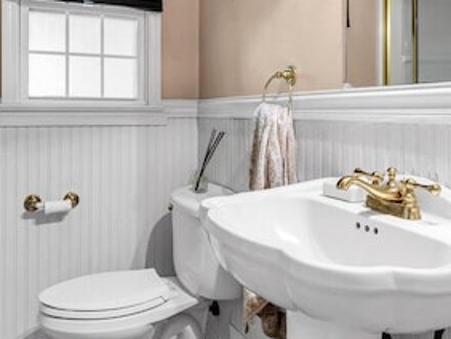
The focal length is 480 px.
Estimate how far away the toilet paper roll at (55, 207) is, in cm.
214.4
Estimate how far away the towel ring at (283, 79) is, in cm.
166.7
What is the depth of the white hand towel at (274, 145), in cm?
153.4
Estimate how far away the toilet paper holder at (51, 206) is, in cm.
211.9
